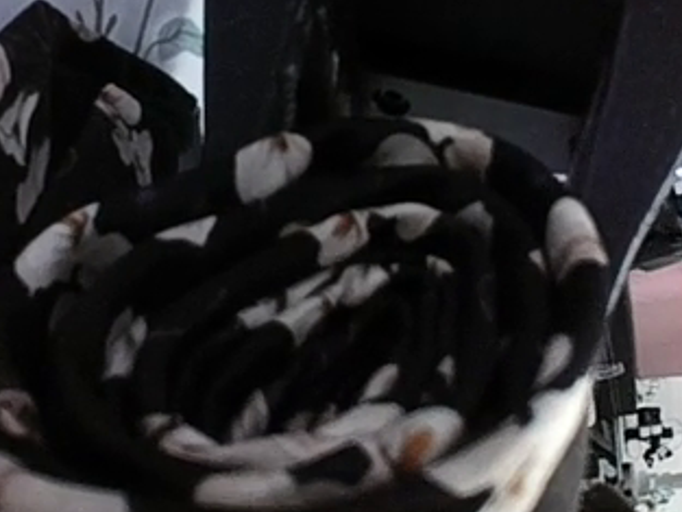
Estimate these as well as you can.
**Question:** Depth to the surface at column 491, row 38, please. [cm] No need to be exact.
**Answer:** 12 cm.

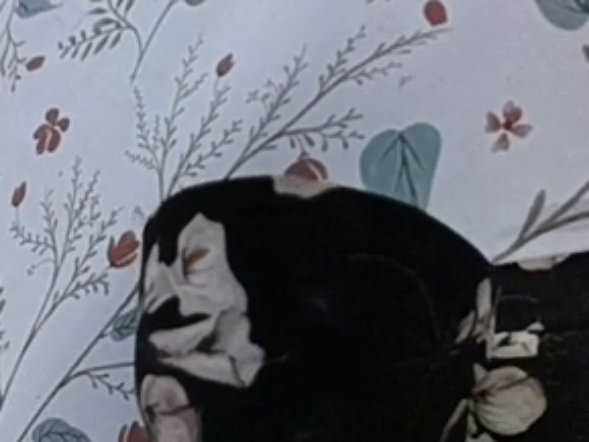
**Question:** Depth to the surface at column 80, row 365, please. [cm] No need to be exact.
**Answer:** 18 cm.

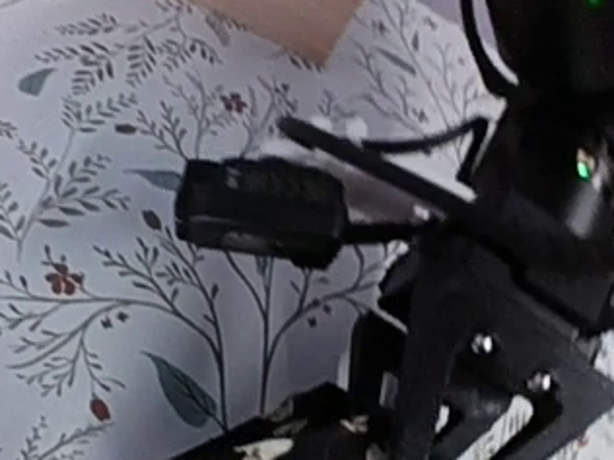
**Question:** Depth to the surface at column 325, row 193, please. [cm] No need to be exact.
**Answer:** 20 cm.

